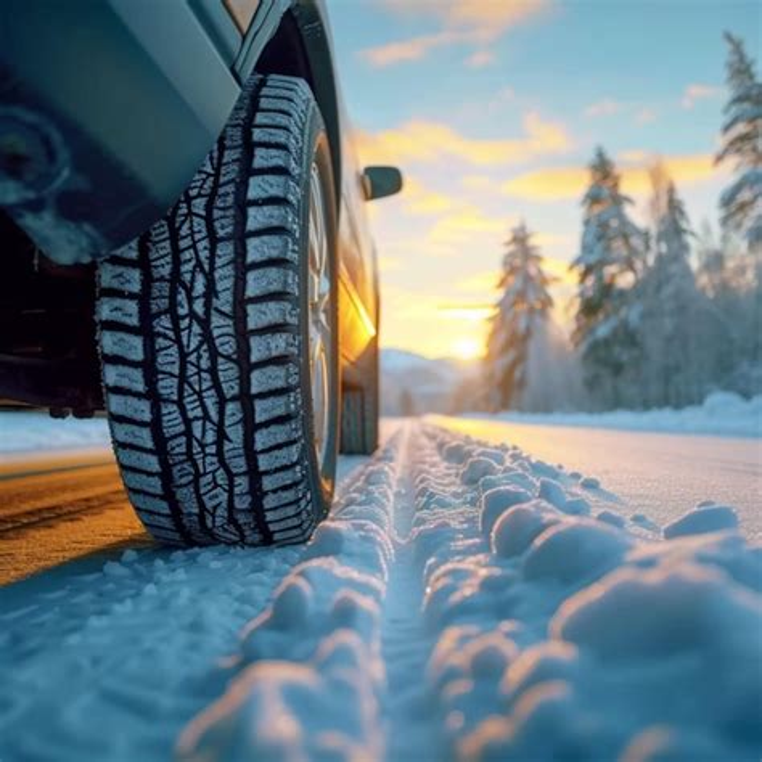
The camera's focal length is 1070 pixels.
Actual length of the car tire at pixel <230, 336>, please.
~68 cm
